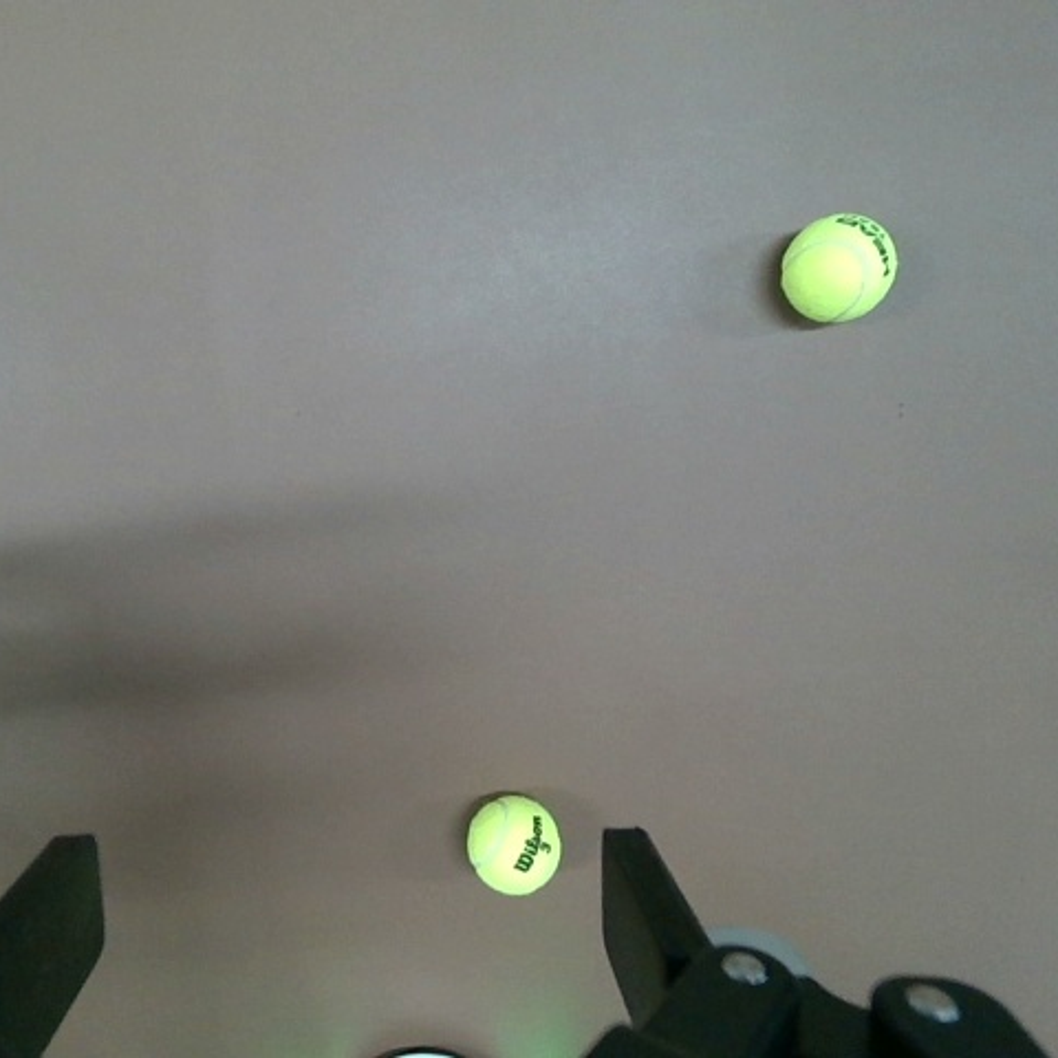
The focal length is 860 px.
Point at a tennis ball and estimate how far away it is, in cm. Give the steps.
Position in the image: (840, 263)
Edges: (802, 231), (877, 306)
Span in the image = √((877 - 802)² + (306 - 231)²) = 106 px
Physical span ≈ 6.6 cm
Distance from the camera = focal length · physical span / span in the image = 860 · 6.6 / 106 = 53.5 cm
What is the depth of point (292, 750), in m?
0.652
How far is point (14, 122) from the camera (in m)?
0.567
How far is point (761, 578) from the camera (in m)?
0.618
